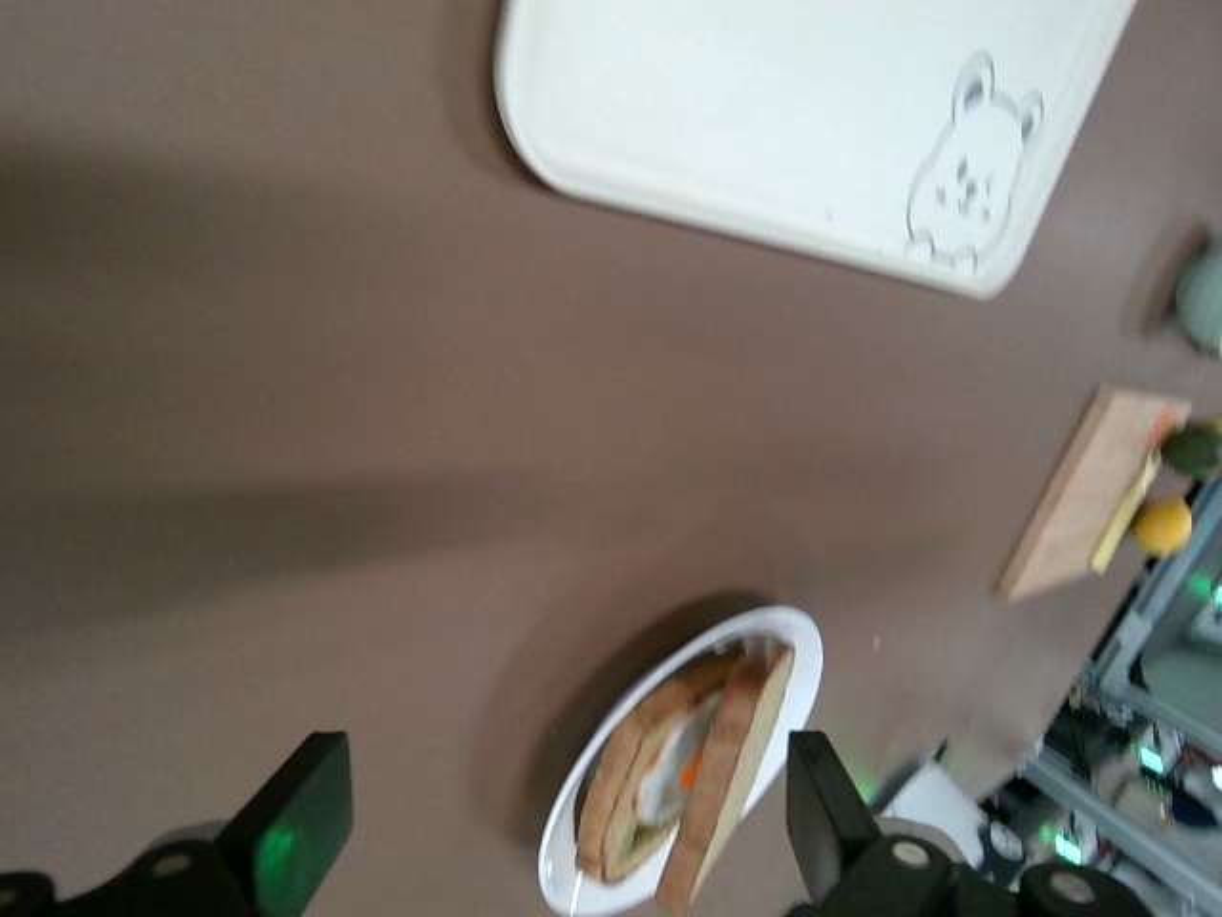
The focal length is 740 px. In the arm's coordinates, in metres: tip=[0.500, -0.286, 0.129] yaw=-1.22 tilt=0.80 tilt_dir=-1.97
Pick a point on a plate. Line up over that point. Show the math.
Plate: at (583, 889)
Spot straight below the gripper: (354, 481)
Offset right in the picture ≈ 0.058 m
Offset up in the picture ≈ -0.298 m
Picture right, in the arm's axes = (cos(yaw), sin(yaw)) = (cos(-1.22), sin(-1.22)) = (0.344, -0.939)
Picture up, in the arm's axes = (-sin(yaw), cos(yaw)) = (0.939, 0.344)
Move = offset right × picture right + offset up × picture up = 0.058 × (0.344, -0.939) + (-0.298) × (0.939, 0.344) = (-0.260, -0.157) m
Target = tip + move = (0.500, -0.286) + (-0.260, -0.157) = (0.240, -0.443) m
Distance to move = √((-0.260)² + (-0.157)²) = 0.304 m
Lined up before moving (within 0.02 m)? 0.304 ≥ 0.02, so no
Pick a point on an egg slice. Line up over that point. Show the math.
Egg slice: at (659, 801)
Spot straight below the gripper: (354, 481)
Offset right in the picture ≈ 0.107 m
Offset up in the picture ≈ -0.246 m
Picture right, in the arm's axes = (cos(yaw), sin(yaw)) = (cos(-1.22), sin(-1.22)) = (0.344, -0.939)
Picture up, in the arm's axes = (-sin(yaw), cos(yaw)) = (0.939, 0.344)
Move = offset right × picture right + offset up × picture up = 0.107 × (0.344, -0.939) + (-0.246) × (0.939, 0.344) = (-0.194, -0.185) m
Target = tip + move = (0.500, -0.286) + (-0.194, -0.185) = (0.306, -0.471) m
Distance to move = √((-0.194)² + (-0.185)²) = 0.268 m
Lined up before moving (within 0.02 m)? 0.268 ≥ 0.02, so no
